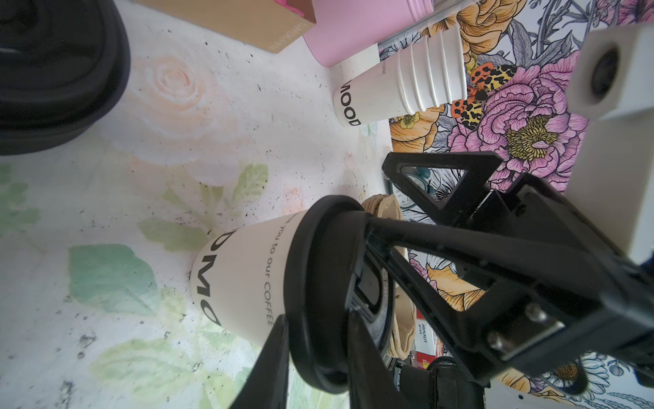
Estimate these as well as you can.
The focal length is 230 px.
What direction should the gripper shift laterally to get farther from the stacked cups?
left

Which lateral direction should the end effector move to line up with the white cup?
left

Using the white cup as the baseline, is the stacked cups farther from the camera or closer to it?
farther

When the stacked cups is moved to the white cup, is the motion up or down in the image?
down

